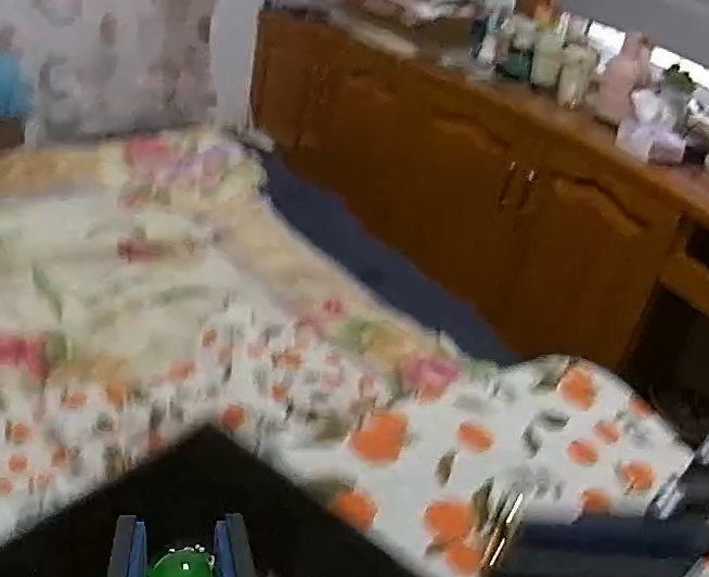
Operator: Give a pixel on a cluttered wooden cabinet, and its distance along the optical axis in metres.
Robot: (x=507, y=174), 1.5 m
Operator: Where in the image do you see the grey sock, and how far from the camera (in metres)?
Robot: I can't find the grey sock in this picture.
Operator: Would you say the box at (x=214, y=473) lies more than 0.5 m from where the camera is? Reply YES or NO.
Robot: NO
